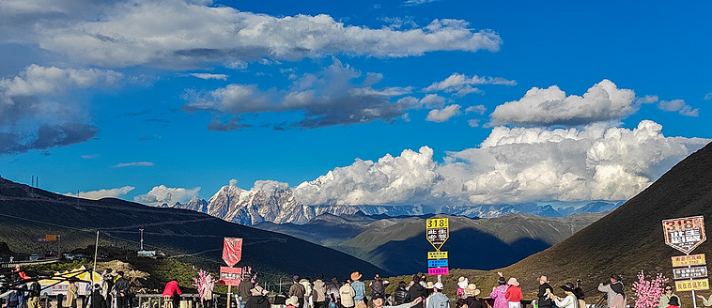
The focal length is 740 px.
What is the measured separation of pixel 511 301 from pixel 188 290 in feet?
148

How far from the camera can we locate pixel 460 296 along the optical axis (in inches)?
888

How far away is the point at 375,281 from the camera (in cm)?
2602

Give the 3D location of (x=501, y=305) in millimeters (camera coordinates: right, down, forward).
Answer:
(4975, 5195, 25163)

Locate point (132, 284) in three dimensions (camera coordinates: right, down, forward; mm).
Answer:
(-16024, 9356, 53790)

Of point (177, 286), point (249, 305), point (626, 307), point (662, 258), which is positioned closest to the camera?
point (249, 305)

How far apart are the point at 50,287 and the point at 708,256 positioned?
63955 mm

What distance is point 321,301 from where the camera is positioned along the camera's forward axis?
1121 inches

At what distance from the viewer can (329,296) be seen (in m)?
28.3

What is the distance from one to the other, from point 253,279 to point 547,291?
31.3ft

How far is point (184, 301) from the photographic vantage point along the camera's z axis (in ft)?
96.2

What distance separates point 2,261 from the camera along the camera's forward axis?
2672 inches

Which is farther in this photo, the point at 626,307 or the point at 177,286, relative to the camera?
the point at 177,286

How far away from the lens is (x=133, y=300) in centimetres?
3404

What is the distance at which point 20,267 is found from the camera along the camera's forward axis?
198 ft

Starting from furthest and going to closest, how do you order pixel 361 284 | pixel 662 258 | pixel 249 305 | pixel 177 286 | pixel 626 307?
pixel 662 258 → pixel 177 286 → pixel 361 284 → pixel 626 307 → pixel 249 305

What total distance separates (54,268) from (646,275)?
182 feet

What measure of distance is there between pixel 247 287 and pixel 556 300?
10.0 m

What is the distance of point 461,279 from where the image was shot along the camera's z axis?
2241 centimetres

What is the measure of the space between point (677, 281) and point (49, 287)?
23910 mm

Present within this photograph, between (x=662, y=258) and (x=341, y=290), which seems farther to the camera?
(x=662, y=258)

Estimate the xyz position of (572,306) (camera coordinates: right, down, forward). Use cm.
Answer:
(569, 401, 1924)

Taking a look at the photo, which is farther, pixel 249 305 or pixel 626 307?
pixel 626 307
